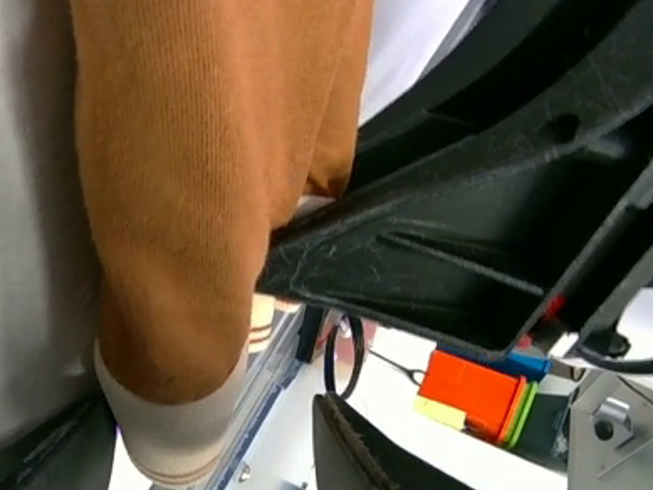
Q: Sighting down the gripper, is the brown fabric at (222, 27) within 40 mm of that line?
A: No
